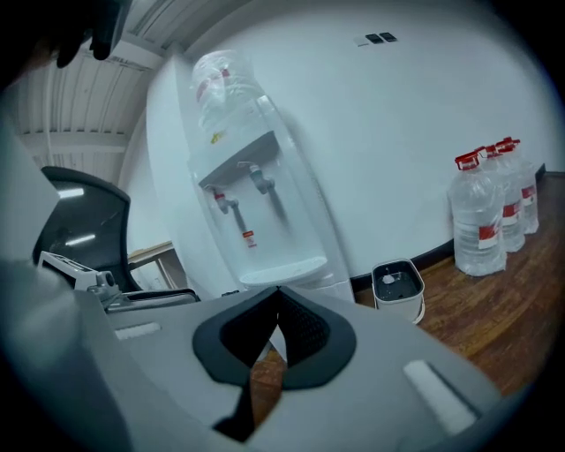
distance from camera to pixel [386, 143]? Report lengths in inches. 18.2 inches
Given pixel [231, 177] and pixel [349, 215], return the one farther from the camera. pixel [349, 215]
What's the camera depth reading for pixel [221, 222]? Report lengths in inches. 13.2 inches
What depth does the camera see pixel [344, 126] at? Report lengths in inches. 20.0 inches
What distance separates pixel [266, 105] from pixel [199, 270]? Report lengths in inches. 33.7 inches
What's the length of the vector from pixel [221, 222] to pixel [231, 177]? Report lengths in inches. 4.8 inches
